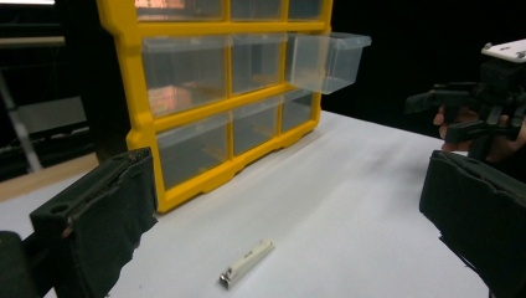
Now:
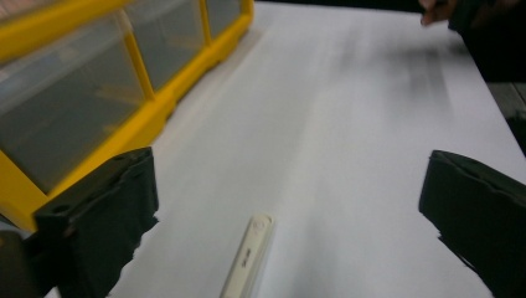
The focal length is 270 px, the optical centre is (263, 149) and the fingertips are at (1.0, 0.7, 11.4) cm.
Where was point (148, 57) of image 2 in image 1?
[237, 135]
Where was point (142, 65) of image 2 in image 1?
[231, 139]
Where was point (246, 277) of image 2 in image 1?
[244, 263]
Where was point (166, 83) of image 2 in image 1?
[242, 153]
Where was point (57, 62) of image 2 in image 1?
[194, 130]
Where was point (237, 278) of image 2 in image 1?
[238, 261]
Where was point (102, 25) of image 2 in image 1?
[219, 116]
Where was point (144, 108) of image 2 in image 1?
[224, 163]
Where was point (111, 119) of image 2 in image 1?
[204, 165]
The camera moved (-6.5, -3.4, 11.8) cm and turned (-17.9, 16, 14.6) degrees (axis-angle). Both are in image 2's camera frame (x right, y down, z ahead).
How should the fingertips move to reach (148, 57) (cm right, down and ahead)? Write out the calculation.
Same point in image 1: (237, 135)
Lens distortion: small, but there's too little parallax to triangulate reliably
Estimated depth ~ 23.9 cm
Right of the camera = (x - centre x) * depth / focal length = (148 - 263) * 23.9 / 270 = -10.2 cm
Down from the camera = (y - centre y) * depth / focal length = (57 - 149) * 23.9 / 270 = -8.1 cm
From the fingertips = (right, down, depth) - fingertips = (-10.2, -8.1, 23.9) - (1.0, 0.7, 11.4) = (-11.2, -8.8, 12.5) cm
If I closed now, would that point be between the fingertips? no
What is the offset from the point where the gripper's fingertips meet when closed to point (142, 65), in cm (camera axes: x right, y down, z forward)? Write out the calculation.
Same point in image 1: (231, 139)
Lens distortion: small, but there's too little parallax to triangulate reliably
Estimated depth ~ 22.9 cm
Right of the camera = (x - centre x) * depth / focal length = (142 - 263) * 22.9 / 270 = -10.3 cm
Down from the camera = (y - centre y) * depth / focal length = (65 - 149) * 22.9 / 270 = -7.1 cm
From the fingertips = (right, down, depth) - fingertips = (-10.3, -7.1, 22.9) - (1.0, 0.7, 11.4) = (-11.3, -7.8, 11.5) cm
If I closed now, would that point be between the fingertips? no
